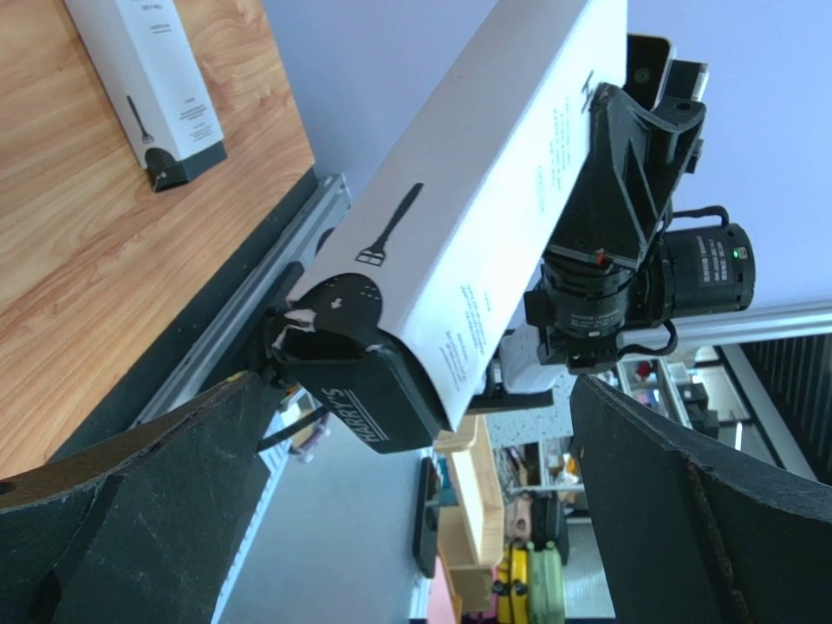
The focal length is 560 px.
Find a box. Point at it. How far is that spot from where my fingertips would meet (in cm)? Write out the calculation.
Where the fingertips would meet: pixel (416, 389), depth ≈ 14.9 cm
Box: pixel (131, 29), depth ≈ 30.9 cm
Ahead = object depth - fingertip depth = 30.9 - 14.9 = 16.0 cm
Right of the fingertips ≈ -15.9 cm
Down from the fingertips ≈ -17.9 cm
Distance = √(ahead² + right² + down²) = √(16.0² + (-15.9)² + (-17.9)²) = 28.8 cm
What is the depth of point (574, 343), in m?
0.387
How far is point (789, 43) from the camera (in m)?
0.558
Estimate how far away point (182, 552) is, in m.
0.100
